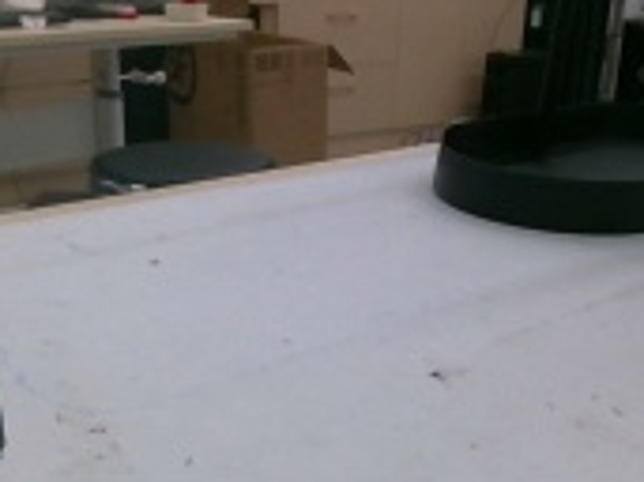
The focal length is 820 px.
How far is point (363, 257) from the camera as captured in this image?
0.40m

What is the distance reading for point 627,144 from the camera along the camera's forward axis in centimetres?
64.4

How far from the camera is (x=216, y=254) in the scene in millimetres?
395

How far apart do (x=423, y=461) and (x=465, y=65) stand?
129.36 inches

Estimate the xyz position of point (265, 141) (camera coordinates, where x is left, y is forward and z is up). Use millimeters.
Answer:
(167, 2404, 292)

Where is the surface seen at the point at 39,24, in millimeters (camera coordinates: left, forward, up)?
(526, 1514, 402)

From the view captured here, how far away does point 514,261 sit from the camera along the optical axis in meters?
0.40

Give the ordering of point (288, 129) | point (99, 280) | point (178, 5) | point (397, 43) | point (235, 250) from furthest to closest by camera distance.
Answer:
point (397, 43)
point (288, 129)
point (178, 5)
point (235, 250)
point (99, 280)

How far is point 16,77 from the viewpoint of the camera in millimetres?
2144

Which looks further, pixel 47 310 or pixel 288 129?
pixel 288 129

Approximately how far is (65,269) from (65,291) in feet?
0.09

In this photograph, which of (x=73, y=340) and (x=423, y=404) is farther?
(x=73, y=340)

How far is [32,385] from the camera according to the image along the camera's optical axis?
0.27 metres

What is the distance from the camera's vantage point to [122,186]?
126.5 cm

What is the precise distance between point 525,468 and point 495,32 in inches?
133.43

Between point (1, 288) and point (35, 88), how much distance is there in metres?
1.94

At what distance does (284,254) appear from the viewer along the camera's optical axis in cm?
39.8

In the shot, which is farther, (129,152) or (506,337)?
(129,152)

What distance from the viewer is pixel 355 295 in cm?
35.3

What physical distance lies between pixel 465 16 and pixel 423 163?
289.8cm

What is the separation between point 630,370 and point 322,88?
2.22 metres

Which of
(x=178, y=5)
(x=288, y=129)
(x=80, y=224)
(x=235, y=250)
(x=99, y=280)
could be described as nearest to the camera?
(x=99, y=280)

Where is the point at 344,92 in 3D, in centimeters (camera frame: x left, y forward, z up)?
(-8.2, 307.5, 55.6)
